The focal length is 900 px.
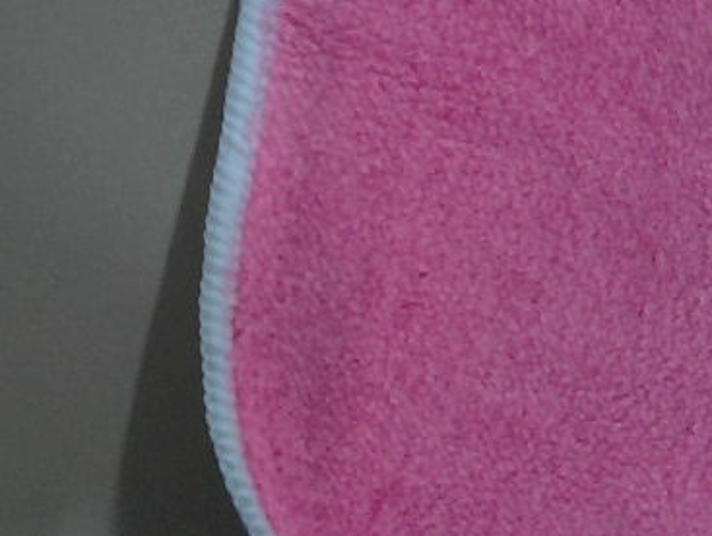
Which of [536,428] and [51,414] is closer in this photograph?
[51,414]

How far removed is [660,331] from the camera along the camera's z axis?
186mm

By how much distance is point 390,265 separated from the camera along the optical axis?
164 millimetres

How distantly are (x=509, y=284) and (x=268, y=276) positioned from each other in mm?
47

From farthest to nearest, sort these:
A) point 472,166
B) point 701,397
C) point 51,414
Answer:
point 701,397
point 472,166
point 51,414

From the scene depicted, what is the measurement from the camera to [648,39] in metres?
0.179

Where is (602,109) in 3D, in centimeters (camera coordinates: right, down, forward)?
(4.7, -3.1, 17.5)

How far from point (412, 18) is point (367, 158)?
2.6 cm

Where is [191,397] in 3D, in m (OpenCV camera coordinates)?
(-0.028, 0.022, 0.154)

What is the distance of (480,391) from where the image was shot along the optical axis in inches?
6.83

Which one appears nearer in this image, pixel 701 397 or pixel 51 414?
pixel 51 414

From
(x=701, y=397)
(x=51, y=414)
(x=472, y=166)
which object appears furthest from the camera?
(x=701, y=397)

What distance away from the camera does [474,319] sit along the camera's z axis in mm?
171

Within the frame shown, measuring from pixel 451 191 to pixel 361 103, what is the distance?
2.3cm

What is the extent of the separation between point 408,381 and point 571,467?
3.9 cm

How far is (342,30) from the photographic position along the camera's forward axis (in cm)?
15.5

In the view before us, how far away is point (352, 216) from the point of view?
0.160 metres

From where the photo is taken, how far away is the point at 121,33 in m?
0.144

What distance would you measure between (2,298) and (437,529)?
0.089 m

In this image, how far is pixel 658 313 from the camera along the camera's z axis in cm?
18.5

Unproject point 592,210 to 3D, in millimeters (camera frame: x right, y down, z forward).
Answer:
(45, -11, 176)

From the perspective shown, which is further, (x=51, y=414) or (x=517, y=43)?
(x=517, y=43)
